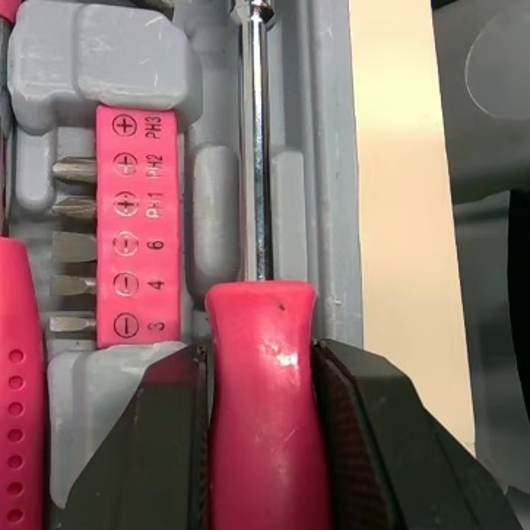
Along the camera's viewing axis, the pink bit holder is 114 mm out.
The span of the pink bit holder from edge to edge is 17 mm.
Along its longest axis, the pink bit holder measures 48 mm.
